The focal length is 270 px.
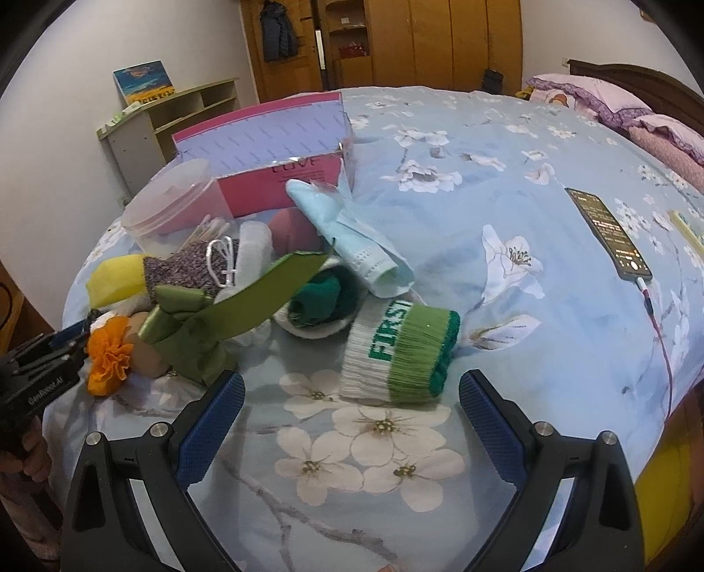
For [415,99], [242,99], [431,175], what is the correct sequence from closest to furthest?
[431,175], [415,99], [242,99]

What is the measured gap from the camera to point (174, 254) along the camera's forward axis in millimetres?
158

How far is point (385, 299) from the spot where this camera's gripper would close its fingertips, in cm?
4.4

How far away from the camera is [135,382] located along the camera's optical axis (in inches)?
5.48

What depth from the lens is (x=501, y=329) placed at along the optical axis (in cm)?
14.2

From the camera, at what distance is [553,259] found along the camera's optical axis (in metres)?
0.180

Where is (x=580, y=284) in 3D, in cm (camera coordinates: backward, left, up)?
(-16.2, -18.5, 0.9)

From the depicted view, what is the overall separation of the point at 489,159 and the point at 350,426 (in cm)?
37.1

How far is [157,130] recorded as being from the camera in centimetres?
90.5

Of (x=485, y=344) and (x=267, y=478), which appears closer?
(x=267, y=478)

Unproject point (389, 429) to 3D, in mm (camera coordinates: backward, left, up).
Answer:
(-112, -17, -61)

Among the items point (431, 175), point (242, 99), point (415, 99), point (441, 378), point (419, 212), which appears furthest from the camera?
point (242, 99)

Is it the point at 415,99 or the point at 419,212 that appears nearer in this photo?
the point at 419,212

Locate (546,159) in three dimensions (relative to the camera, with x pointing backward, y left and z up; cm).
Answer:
(-32.9, -33.1, 23.4)

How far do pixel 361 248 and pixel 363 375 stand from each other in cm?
6.3

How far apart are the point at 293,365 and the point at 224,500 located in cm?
8.4

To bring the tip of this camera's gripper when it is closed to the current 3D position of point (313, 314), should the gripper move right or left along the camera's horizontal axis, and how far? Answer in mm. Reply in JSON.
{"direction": "left", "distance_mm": 20}

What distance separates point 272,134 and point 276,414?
369mm

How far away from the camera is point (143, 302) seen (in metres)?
0.148

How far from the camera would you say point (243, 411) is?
0.121 m

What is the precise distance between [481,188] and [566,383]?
0.214 metres

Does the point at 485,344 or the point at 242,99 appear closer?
the point at 485,344

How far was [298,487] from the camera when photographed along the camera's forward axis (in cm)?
9.4

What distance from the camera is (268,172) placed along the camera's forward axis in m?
0.217

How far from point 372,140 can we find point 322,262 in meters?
0.343

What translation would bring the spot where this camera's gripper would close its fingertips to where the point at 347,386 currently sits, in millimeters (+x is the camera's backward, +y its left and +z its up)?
(-3, 4, -10)

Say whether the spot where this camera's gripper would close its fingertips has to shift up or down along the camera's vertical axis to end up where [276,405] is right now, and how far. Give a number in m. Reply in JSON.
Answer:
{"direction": "down", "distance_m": 0.019}
